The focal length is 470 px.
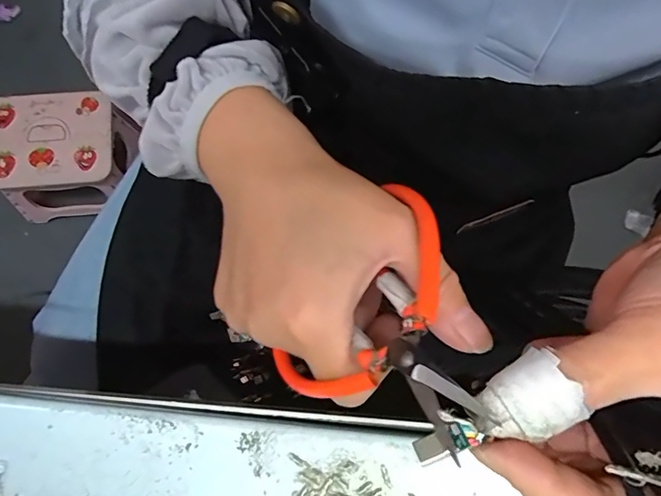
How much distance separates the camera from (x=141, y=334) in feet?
1.473

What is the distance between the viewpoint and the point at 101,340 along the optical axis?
1.429 feet

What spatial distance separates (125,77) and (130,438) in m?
0.182

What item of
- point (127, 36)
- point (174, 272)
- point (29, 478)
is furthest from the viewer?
point (174, 272)

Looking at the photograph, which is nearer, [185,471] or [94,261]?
[185,471]

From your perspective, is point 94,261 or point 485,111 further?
point 94,261

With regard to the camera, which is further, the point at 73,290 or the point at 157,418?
the point at 73,290

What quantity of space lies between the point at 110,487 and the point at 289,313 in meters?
0.111

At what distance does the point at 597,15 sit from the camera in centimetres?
19.4

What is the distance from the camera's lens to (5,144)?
76.7cm

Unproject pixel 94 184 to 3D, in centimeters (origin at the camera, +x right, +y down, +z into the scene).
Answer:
(-42.4, -11.5, 81.4)

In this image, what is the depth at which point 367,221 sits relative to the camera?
0.181m

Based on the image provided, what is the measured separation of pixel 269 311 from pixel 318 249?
0.030m

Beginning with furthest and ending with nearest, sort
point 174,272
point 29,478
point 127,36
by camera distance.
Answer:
point 174,272
point 127,36
point 29,478

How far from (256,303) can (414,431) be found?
0.303ft

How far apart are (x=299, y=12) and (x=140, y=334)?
0.349 meters

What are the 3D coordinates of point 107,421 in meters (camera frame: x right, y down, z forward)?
(-0.097, 0.075, 0.197)

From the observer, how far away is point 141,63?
9.33 inches

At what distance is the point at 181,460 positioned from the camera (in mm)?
197

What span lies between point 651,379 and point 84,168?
83.6 cm

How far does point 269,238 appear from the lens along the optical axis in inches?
7.18

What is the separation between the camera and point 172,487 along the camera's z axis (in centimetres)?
19.5

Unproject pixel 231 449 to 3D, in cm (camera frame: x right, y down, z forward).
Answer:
(-4.3, 8.7, 20.1)
